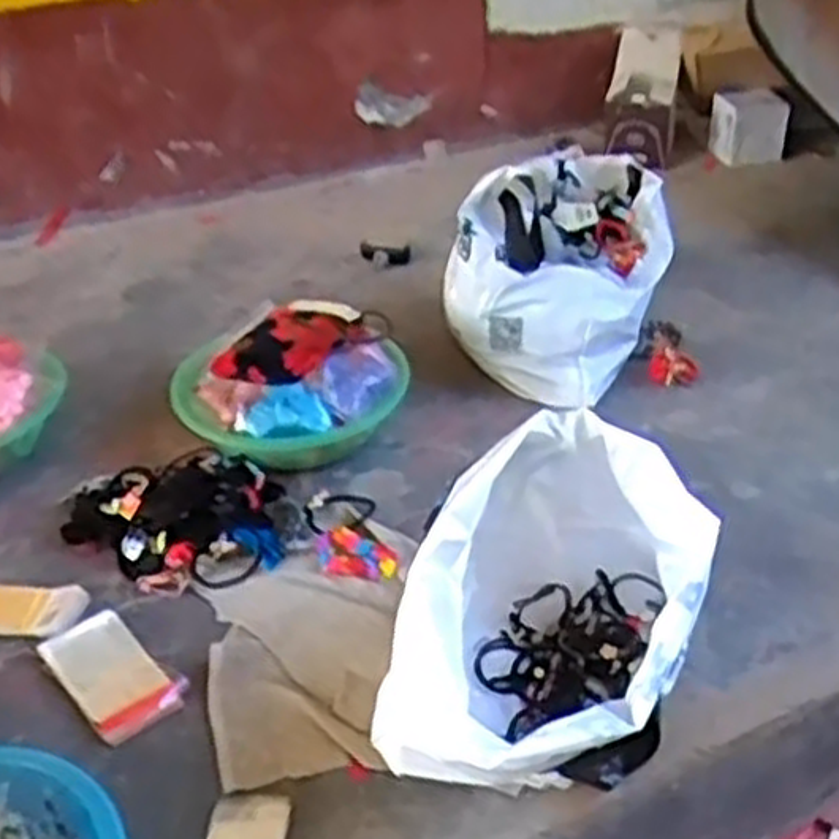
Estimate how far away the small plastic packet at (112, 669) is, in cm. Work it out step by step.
Opposite edges: (78, 624), (153, 723)
Real span ≈ 10.3 cm
Apparent span = sqrt((153 - 78)^2 + (723 - 624)^2) = 124 px
Focal length ≈ 1100 px
Distance = focal length * real span / apparent span = 1100 * 10.3 / 124 = 91.4 cm
